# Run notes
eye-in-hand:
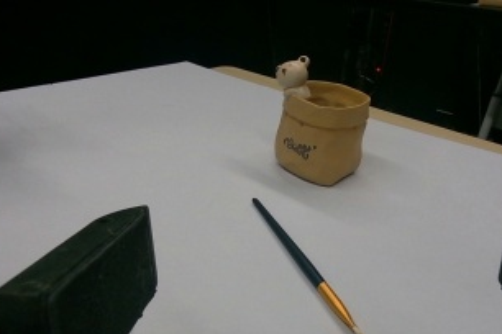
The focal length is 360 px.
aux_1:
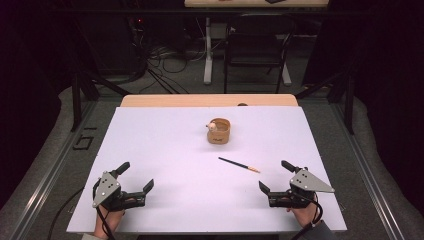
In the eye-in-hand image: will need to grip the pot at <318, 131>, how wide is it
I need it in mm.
About 79 mm.
